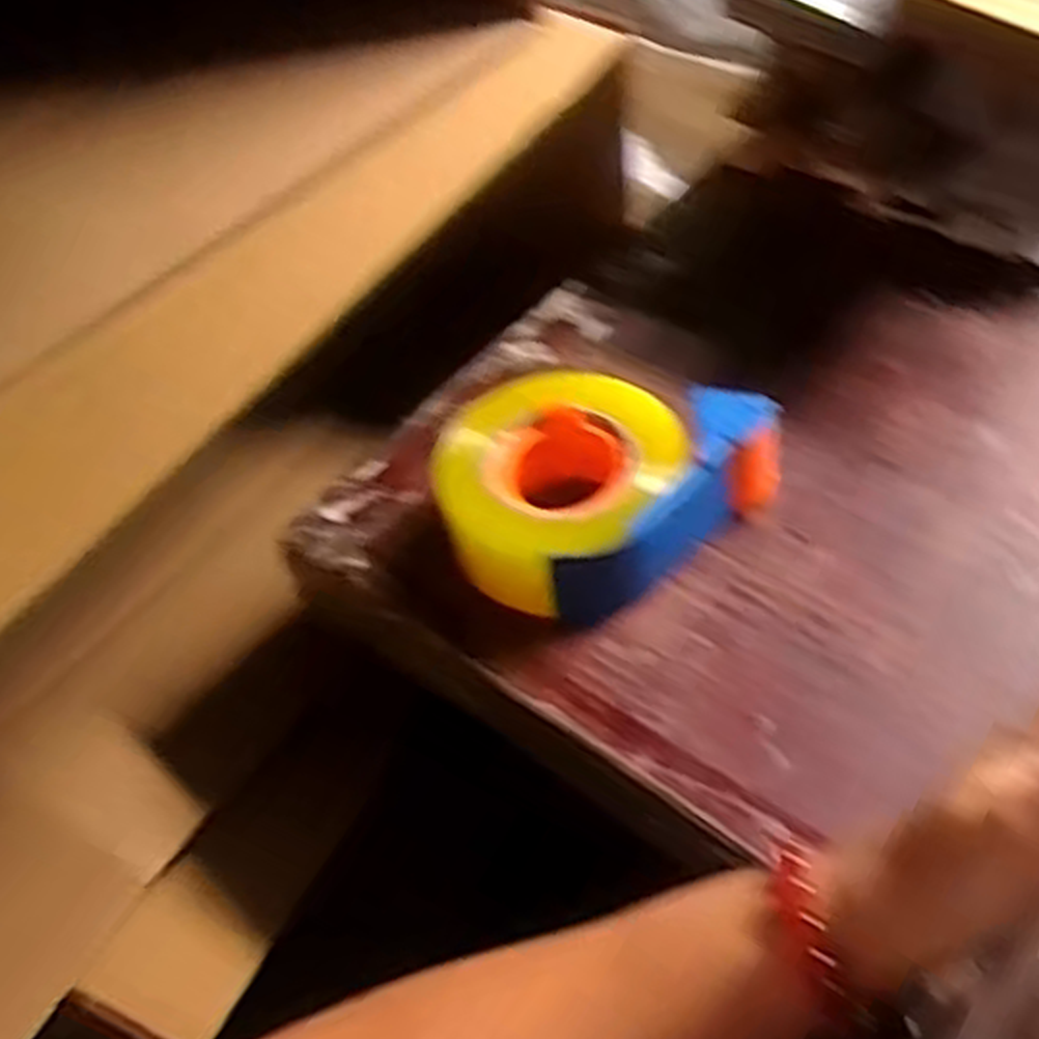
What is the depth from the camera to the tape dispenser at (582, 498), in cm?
58.9
